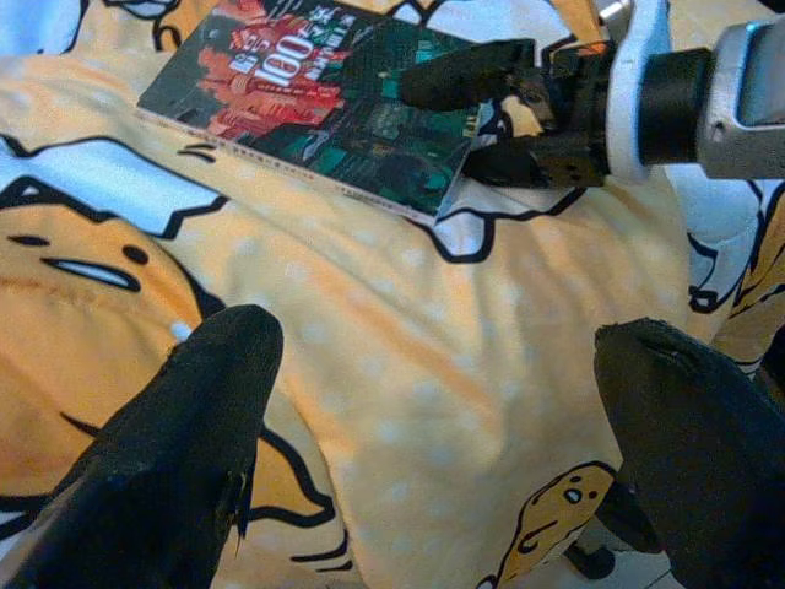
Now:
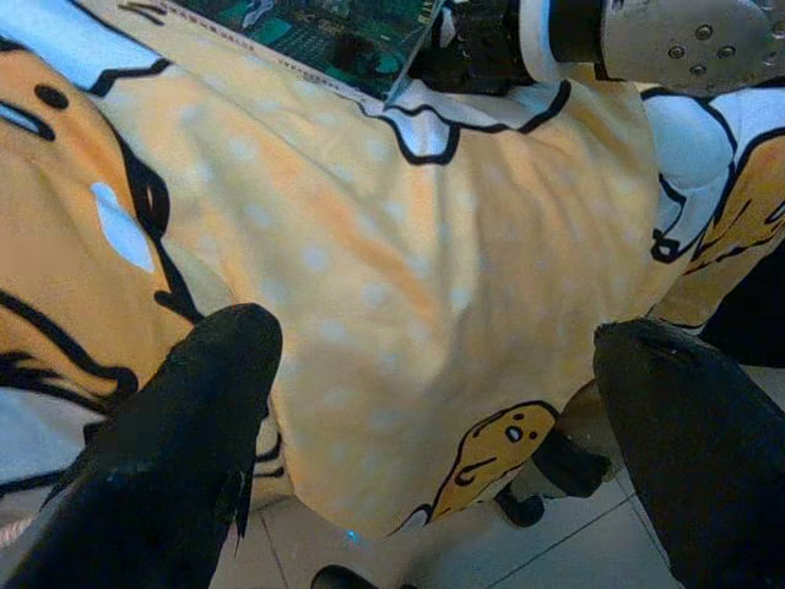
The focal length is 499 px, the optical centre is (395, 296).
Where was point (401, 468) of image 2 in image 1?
[464, 547]
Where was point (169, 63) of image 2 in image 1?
[227, 198]
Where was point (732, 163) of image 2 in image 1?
[760, 212]
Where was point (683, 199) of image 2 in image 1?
[715, 253]
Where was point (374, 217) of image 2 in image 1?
[418, 319]
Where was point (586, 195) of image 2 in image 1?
[618, 268]
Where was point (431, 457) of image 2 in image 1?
[491, 531]
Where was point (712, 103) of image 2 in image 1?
hidden
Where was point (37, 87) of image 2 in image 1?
[124, 248]
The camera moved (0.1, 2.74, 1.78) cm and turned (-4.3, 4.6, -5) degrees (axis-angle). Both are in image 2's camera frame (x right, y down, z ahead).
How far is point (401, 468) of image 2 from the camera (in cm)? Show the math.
In image 1: (464, 547)
Lens distortion: small
Without the rotation = (464, 547) rotated by (4.3, -4.6, 5) degrees = (402, 503)
Parallax in y = 503 - 468 = 35 px
Pixels from centre = 503 - 296 = 207 px
Depth = (focal length * move down - pixels from centre * move ahead) / parallax = (499 * 2.74 - 207 * 1.78) / 35 = (1367.26 - 368.46) / 35 = 998.8 / 35 = 28.5 cm
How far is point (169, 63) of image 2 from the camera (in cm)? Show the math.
In image 1: (227, 198)
Lens distortion: small
Without the rotation = (227, 198) rotated by (4.3, -4.6, 5) degrees = (189, 138)
Parallax in y = 138 - 63 = 75 px
Pixels from centre = 138 - 296 = -158 px
Depth = (focal length * move down - pixels from centre * move ahead) / parallax = (499 * 2.74 - (-158) * 1.78) / 75 = (1367.26 - (-281.24)) / 75 = 1648.5 / 75 = 22.0 cm
